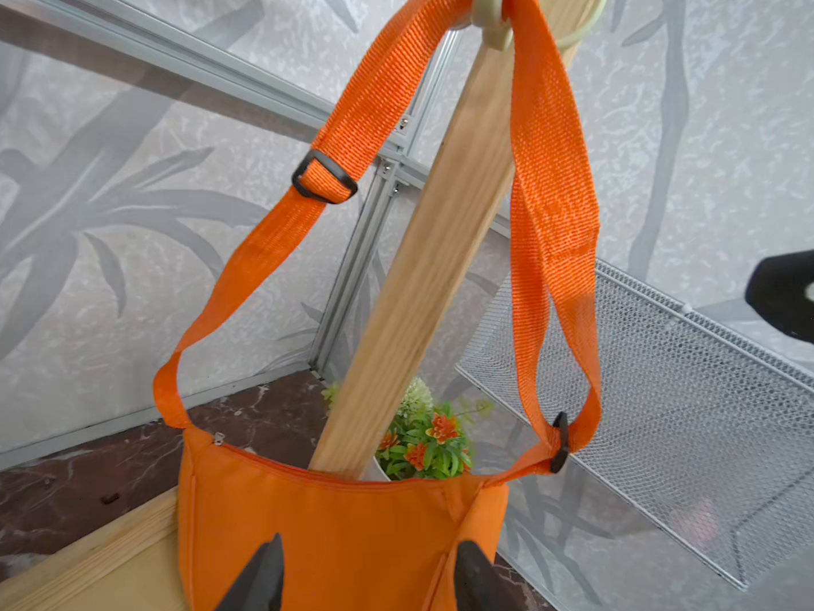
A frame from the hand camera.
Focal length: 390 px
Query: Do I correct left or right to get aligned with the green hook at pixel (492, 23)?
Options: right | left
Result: right
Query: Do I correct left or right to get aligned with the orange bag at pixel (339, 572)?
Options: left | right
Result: left
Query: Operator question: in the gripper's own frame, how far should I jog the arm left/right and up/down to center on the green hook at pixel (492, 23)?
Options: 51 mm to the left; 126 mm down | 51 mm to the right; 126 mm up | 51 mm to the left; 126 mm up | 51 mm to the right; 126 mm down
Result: 51 mm to the right; 126 mm up
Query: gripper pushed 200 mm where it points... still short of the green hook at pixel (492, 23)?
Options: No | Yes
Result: No
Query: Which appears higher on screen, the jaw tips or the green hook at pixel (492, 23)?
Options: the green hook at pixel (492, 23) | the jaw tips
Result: the green hook at pixel (492, 23)
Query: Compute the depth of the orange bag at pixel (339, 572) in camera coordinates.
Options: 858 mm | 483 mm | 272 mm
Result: 272 mm
